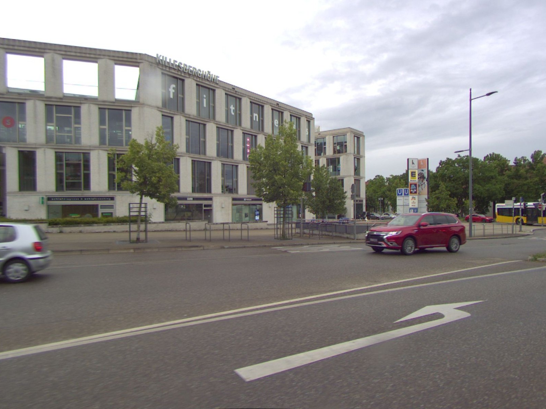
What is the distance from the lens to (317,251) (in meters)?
14.0

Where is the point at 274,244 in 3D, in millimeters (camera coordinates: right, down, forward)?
(71, 1888, 16646)

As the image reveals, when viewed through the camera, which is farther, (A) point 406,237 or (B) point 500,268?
(A) point 406,237

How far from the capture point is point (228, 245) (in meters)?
15.7

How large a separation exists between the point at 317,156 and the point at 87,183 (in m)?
45.4

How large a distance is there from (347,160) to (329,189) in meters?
29.4

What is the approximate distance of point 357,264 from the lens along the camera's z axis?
33.8ft

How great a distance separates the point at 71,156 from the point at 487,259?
105ft

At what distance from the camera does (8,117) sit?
27270 mm

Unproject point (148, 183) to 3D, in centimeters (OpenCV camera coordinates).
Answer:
(-576, -93, 1530)

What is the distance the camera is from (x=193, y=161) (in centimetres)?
3544

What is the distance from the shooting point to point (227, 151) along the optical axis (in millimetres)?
39590

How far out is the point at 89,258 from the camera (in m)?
11.5

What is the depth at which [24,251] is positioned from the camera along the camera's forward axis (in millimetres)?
7584

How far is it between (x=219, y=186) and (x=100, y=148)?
13142 millimetres

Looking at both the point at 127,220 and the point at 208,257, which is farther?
the point at 127,220

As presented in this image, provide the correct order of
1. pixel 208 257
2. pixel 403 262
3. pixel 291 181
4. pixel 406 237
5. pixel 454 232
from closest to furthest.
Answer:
1. pixel 403 262
2. pixel 208 257
3. pixel 406 237
4. pixel 454 232
5. pixel 291 181

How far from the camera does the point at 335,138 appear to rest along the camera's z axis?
64567mm

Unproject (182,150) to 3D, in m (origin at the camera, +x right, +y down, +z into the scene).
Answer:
(-9.28, -5.30, 33.99)

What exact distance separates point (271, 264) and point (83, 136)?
85.6ft

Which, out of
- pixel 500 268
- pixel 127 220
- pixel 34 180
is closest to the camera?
pixel 500 268

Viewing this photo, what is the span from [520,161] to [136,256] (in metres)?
90.9

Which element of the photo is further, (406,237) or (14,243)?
(406,237)
